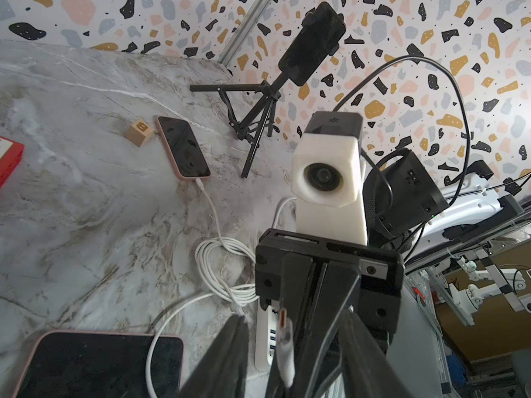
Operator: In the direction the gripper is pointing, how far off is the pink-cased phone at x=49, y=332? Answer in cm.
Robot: I'd say 9.8 centimetres.
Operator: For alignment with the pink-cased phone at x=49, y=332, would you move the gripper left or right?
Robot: Left, judging by the image.
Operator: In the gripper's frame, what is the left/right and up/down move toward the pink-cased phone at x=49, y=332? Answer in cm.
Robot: Move 24.6 centimetres to the left and 14.7 centimetres down.
